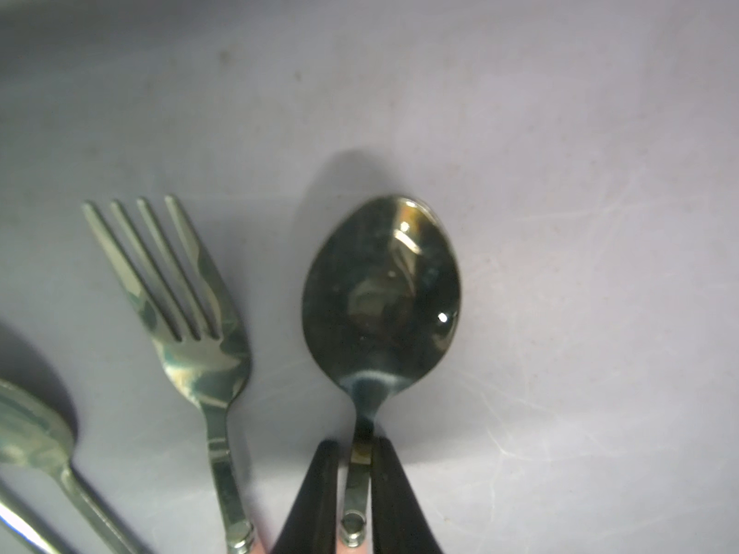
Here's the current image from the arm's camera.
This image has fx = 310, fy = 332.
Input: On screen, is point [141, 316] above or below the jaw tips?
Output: above
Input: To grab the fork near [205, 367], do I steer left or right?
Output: left
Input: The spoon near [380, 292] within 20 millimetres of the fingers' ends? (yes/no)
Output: no
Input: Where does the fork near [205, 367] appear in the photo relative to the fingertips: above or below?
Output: above
